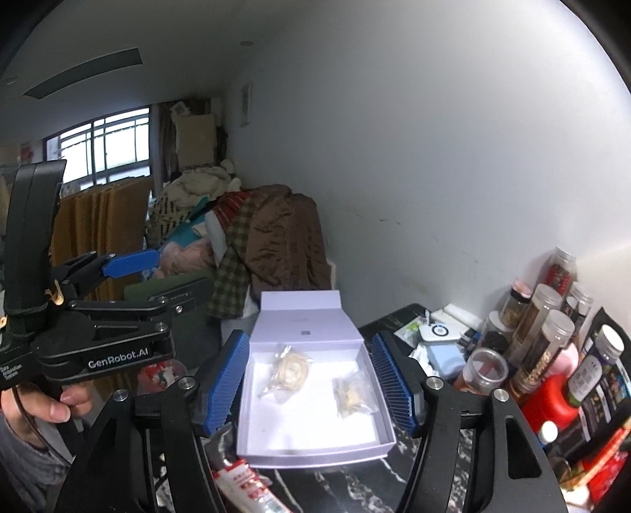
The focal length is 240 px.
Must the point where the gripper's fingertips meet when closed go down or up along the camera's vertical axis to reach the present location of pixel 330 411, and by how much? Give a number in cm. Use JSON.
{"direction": "down", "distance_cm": 20.9}

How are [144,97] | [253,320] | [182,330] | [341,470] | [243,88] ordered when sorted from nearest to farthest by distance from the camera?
[341,470] → [253,320] → [182,330] → [243,88] → [144,97]

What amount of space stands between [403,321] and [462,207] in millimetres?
330

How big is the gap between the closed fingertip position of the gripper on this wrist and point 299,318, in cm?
46.3

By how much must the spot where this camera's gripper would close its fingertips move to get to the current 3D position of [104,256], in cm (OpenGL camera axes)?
(-18.0, 4.8, -2.4)

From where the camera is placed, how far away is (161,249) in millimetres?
1678

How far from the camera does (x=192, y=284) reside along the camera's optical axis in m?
0.147

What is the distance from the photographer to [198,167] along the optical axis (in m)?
2.577

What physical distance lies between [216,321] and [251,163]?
4.282 feet

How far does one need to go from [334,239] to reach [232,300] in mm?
489

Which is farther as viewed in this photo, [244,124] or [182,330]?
[244,124]

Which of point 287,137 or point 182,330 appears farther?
point 287,137

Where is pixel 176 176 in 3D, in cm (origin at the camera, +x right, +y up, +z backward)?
(-137.9, 95.2, -206.5)

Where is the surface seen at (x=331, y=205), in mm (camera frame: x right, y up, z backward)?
(81, 270, -994)

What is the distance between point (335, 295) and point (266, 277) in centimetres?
31.0

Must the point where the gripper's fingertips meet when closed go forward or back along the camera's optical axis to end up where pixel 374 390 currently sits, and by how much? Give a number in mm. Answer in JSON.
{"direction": "forward", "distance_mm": 240}

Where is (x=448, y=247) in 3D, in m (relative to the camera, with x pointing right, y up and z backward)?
(0.360, 0.059, -0.566)

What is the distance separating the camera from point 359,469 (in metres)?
0.272

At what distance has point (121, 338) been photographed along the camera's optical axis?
0.084 metres

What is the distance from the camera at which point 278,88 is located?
1.157 meters

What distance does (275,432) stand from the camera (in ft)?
1.074

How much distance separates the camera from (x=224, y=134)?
8.090 feet

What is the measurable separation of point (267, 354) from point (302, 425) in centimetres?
15.7

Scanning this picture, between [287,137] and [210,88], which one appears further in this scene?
[210,88]

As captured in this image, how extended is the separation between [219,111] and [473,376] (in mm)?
3523

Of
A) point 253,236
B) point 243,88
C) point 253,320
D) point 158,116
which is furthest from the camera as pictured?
point 158,116

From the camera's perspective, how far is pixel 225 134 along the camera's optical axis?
246.3 centimetres
